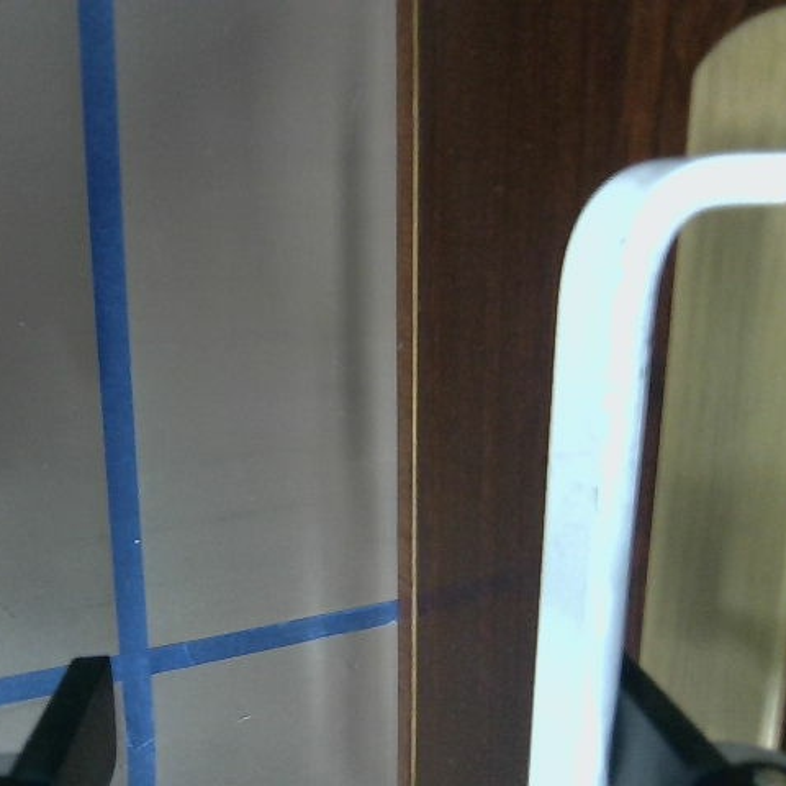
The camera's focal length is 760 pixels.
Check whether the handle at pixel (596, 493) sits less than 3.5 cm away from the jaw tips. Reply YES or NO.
NO.
